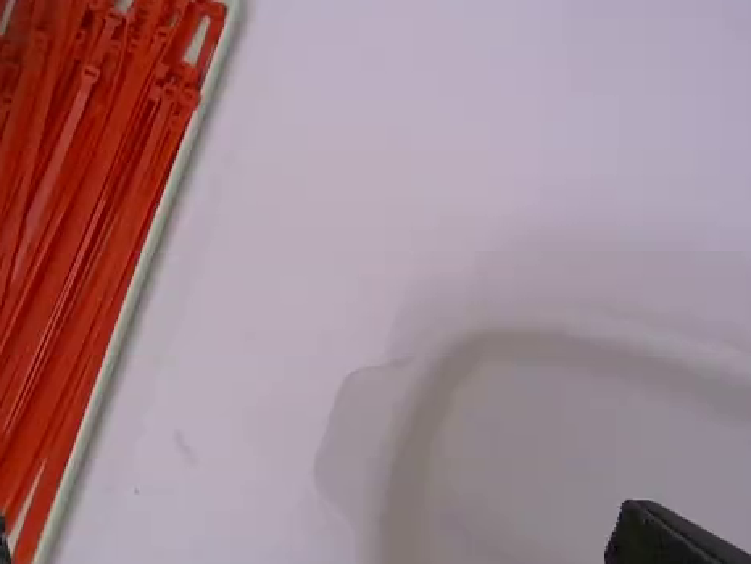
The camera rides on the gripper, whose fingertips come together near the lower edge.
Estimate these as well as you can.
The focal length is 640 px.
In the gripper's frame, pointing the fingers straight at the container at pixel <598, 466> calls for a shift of 12.1 cm right and 10.3 cm down.
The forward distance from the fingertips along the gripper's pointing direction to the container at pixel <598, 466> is 14.2 cm.
